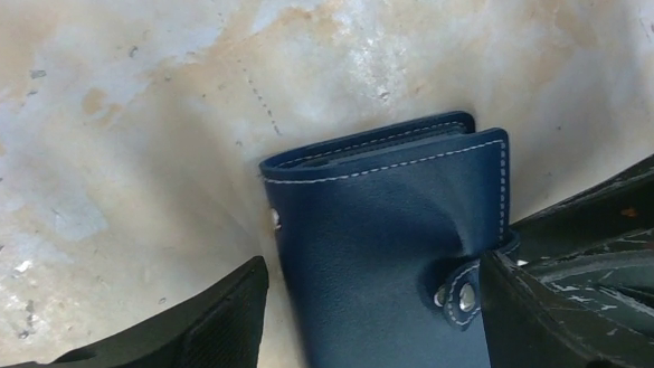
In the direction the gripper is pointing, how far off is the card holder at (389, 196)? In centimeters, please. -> 0.9 cm
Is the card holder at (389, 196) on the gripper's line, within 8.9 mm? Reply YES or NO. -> NO
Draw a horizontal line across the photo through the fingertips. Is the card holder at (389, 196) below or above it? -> above
